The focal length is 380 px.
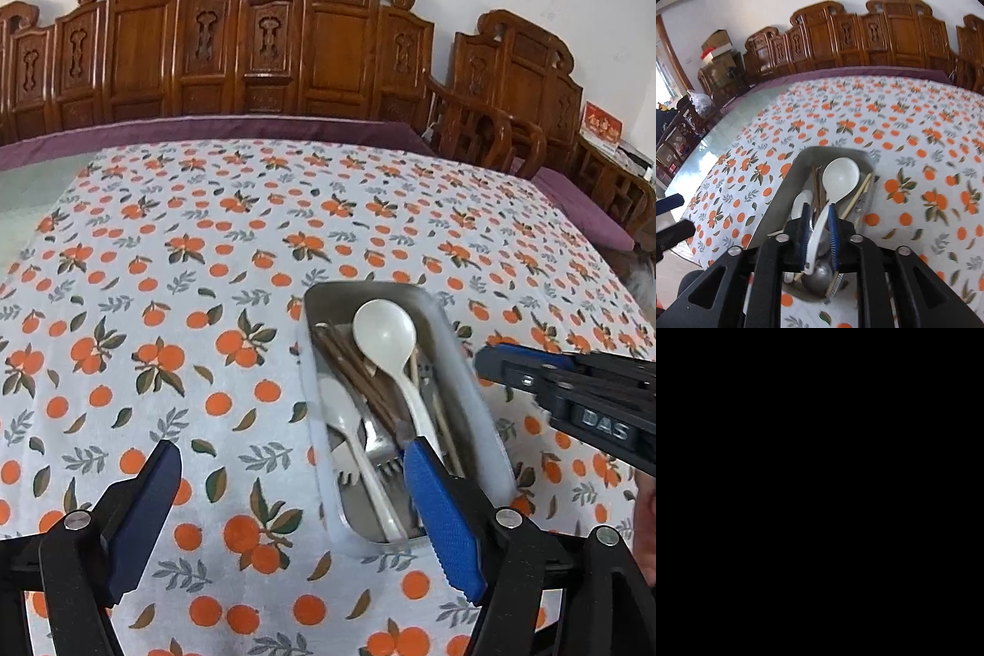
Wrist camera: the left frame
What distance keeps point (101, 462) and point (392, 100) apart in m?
1.427

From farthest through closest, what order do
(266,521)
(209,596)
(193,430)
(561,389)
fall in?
(193,430) → (266,521) → (209,596) → (561,389)

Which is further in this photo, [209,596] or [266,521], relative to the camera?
[266,521]

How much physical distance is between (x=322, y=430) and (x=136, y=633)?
0.614 feet

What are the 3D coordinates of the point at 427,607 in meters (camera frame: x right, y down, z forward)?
(0.074, 0.188, 0.197)

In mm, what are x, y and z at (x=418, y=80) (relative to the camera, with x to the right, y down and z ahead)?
(362, -940, 1168)

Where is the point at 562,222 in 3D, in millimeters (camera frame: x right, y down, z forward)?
(520, -235, 682)

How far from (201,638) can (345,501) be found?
140mm

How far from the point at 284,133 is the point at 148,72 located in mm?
587

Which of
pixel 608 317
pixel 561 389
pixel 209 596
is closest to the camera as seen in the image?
pixel 561 389

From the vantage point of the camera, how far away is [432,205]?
0.577m

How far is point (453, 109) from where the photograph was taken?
1.000 metres

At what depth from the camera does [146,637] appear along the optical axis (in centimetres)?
15.2

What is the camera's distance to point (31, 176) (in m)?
0.516

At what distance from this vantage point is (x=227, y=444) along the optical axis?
0.259 metres

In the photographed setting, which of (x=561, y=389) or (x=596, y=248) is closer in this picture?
(x=561, y=389)

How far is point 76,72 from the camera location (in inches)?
35.43

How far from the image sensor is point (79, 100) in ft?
3.167

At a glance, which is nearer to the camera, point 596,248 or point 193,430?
point 193,430

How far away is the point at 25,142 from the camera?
3.057 ft

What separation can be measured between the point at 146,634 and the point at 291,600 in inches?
3.89

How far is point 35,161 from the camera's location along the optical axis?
2.664 feet

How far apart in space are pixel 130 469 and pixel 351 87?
137.1 cm
